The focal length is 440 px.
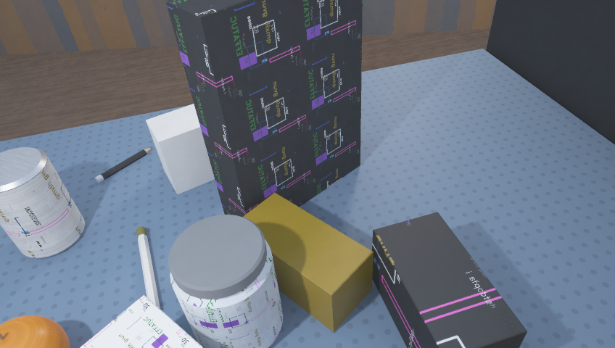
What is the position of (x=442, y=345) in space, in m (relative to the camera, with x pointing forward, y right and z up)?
(0.317, 0.098, -0.124)

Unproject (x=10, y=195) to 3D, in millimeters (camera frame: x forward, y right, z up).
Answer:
(438, -298, -21)

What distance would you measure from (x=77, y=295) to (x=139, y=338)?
163mm

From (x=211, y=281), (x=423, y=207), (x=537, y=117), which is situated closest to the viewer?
(x=211, y=281)

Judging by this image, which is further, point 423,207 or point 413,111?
point 413,111

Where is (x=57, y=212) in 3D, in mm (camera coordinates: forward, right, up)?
(482, -276, -43)

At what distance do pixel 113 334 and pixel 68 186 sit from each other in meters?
0.326

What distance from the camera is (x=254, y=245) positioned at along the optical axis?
13.75 inches

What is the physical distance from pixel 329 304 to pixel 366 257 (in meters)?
0.053

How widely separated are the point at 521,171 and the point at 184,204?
0.432m

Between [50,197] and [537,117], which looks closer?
[50,197]

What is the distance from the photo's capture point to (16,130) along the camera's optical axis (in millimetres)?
2347

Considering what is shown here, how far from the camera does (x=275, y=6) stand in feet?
1.236

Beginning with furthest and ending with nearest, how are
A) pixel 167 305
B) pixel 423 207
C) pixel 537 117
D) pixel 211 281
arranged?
1. pixel 537 117
2. pixel 423 207
3. pixel 167 305
4. pixel 211 281

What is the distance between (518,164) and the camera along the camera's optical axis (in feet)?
1.865

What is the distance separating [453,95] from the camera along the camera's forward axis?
0.706 m

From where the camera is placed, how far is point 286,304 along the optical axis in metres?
0.436

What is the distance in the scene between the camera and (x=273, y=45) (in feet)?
1.292

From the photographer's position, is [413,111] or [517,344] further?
[413,111]

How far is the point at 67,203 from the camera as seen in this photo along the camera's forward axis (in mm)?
497

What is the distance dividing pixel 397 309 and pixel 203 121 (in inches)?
10.12

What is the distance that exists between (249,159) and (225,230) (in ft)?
0.324

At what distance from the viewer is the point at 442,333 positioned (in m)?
0.324
